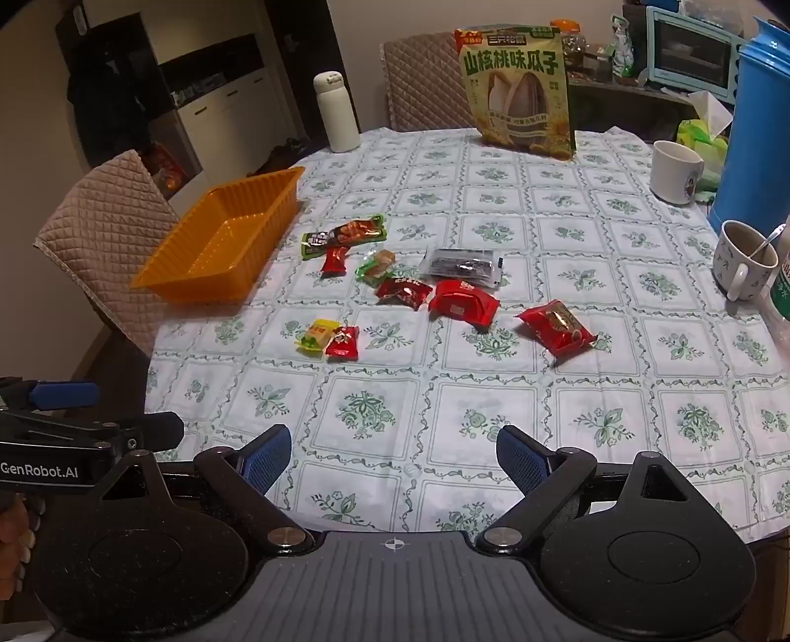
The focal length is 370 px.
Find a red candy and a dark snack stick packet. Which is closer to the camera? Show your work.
Red candy: at (456, 300), depth ≈ 35.0 cm
Dark snack stick packet: at (369, 230), depth ≈ 46.7 cm
Depths: 35.0 < 46.7
Closer to the camera: red candy
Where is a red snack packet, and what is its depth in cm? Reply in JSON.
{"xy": [552, 322], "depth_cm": 30.5}
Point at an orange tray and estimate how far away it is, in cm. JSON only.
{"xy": [215, 255], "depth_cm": 54.8}
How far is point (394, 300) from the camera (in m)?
0.394
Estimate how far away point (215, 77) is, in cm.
202.2
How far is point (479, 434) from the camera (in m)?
0.282
